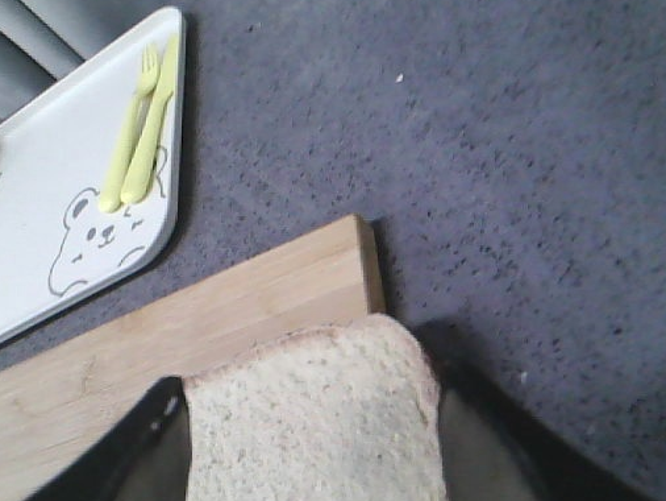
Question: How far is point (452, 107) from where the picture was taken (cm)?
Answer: Somewhere near 31.6cm.

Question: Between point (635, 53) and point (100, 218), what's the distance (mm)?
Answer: About 336mm, straight-line.

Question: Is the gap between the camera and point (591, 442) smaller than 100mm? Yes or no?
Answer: no

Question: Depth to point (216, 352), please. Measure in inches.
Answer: 11.8in, roughly.

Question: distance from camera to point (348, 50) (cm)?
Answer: Roughly 38.6cm.

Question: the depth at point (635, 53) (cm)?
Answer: Its depth is about 27.4cm.

